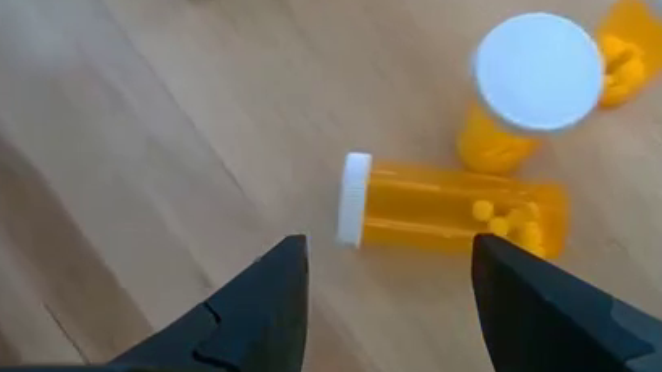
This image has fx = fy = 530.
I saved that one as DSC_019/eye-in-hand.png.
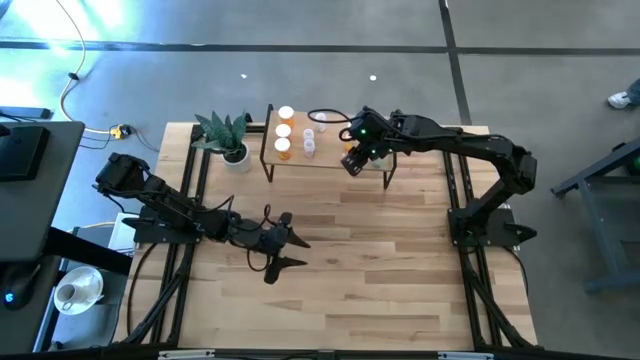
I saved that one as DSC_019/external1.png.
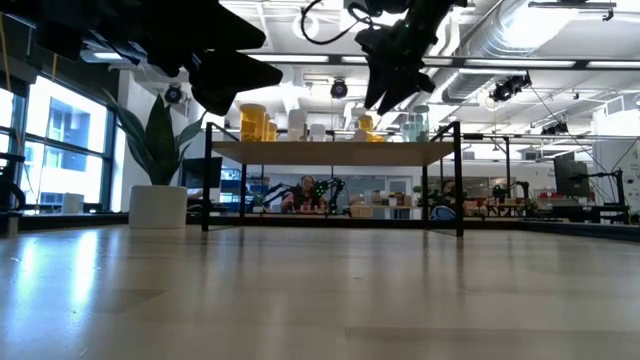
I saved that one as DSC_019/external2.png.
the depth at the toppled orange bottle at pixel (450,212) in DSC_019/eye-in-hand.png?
0.15 meters
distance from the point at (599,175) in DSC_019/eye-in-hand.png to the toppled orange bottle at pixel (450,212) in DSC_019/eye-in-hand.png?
0.05 meters
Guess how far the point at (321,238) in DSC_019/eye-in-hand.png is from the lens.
0.17 meters
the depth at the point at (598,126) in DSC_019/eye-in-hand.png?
0.16 meters
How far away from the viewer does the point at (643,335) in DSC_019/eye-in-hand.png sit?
0.06 meters
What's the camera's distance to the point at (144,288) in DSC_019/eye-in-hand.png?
0.32 meters
